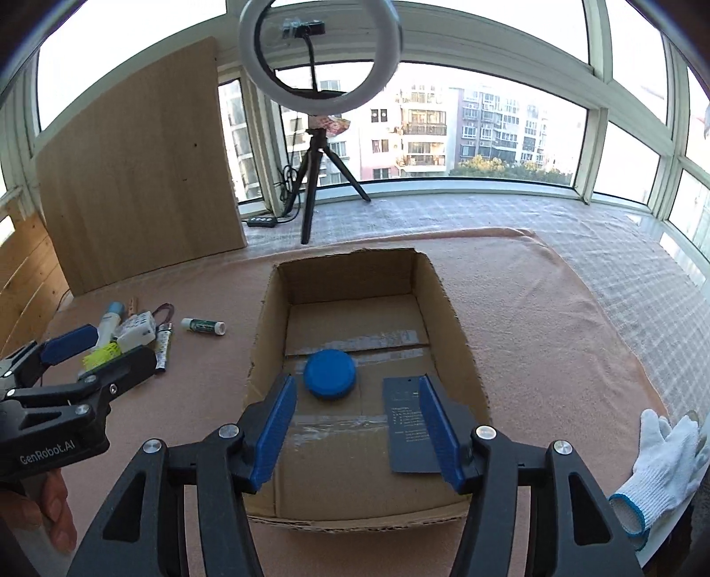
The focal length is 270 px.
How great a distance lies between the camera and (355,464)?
0.648 feet

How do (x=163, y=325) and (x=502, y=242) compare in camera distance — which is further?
(x=502, y=242)

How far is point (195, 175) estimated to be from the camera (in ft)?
1.21

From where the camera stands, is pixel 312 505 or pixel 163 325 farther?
pixel 163 325

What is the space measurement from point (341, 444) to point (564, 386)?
24.0 centimetres

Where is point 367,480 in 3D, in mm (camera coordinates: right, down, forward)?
(9, 138, 187)

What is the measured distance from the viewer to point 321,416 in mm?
232

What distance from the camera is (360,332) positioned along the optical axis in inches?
11.69

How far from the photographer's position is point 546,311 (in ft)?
0.98

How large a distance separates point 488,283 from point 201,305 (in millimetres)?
409

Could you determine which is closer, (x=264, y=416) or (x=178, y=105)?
(x=264, y=416)

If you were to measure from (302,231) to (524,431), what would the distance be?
0.42 metres

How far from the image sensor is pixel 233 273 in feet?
1.32

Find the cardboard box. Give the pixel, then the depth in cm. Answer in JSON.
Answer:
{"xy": [448, 306], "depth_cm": 23.5}

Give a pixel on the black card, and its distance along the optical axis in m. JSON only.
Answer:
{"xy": [406, 421], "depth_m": 0.219}

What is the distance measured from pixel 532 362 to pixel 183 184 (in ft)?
1.89

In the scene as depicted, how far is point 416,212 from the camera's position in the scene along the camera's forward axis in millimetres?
508

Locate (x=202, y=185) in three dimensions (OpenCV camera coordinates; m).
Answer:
(-0.262, -0.208, 0.380)

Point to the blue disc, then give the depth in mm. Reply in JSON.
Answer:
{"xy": [329, 373], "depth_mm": 248}

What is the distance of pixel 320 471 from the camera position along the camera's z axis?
19.5 centimetres
